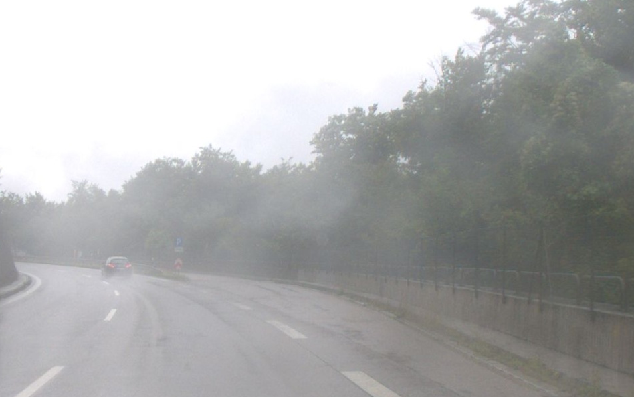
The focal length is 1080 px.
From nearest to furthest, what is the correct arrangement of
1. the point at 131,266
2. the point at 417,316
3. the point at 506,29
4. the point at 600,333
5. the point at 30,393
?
the point at 30,393, the point at 600,333, the point at 417,316, the point at 506,29, the point at 131,266

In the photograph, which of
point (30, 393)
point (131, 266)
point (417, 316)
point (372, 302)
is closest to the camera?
point (30, 393)

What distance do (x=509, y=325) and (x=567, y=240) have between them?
9.16m

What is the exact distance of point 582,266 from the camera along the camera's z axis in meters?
24.8

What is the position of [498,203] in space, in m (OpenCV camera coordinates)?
(7.63, 0.21, 46.47)

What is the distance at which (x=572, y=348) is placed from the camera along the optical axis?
15830mm

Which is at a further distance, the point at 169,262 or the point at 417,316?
the point at 169,262

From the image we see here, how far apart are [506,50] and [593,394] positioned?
5281cm

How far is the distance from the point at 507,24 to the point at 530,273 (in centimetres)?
2429

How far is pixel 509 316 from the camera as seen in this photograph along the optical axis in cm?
2005

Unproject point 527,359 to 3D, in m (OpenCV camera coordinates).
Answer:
(2.95, 2.16, 15.38)

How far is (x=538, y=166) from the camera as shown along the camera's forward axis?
27682mm

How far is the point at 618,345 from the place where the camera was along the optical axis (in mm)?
13803

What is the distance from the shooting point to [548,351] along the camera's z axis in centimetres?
1430

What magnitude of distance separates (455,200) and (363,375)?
43056mm

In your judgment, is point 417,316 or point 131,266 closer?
point 417,316

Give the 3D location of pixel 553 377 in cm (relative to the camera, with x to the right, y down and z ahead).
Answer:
(292, 211, 1358)

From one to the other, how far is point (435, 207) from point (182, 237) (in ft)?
75.1

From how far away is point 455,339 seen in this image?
67.4ft

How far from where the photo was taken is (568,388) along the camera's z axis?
1260 cm

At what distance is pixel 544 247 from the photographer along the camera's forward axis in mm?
28701

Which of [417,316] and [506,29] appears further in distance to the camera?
[506,29]

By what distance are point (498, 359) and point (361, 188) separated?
60.4m
